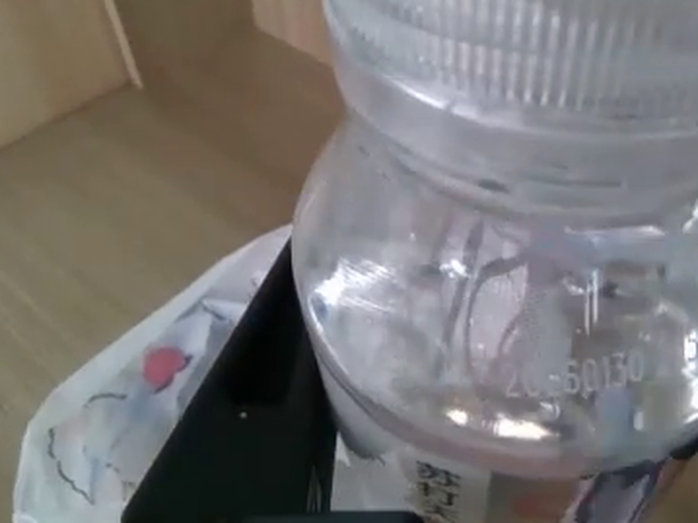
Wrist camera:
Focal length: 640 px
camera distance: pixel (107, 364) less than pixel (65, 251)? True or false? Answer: true
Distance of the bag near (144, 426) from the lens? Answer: around 36.7 cm
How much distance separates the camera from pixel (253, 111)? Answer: around 58.0 cm
